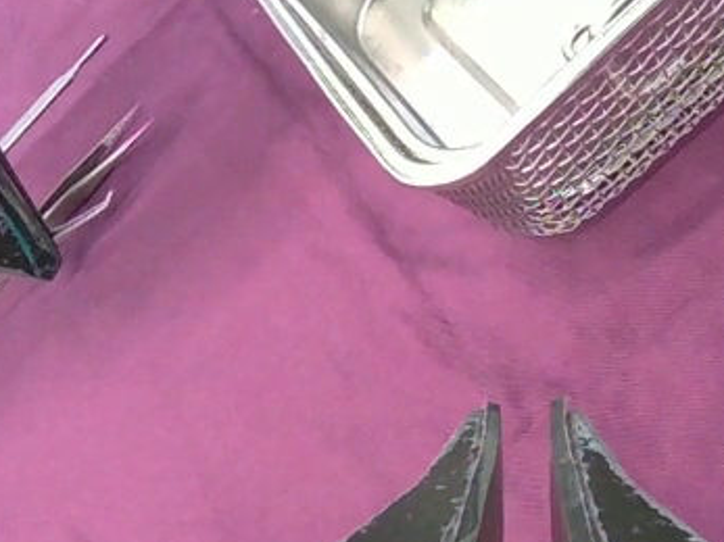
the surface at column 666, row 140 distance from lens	27 centimetres
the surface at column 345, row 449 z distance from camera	31 centimetres
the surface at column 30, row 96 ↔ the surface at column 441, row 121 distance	28 centimetres
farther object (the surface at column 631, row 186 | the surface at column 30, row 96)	the surface at column 30, row 96
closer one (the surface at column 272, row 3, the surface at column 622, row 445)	the surface at column 622, row 445
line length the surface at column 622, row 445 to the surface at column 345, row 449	10 centimetres
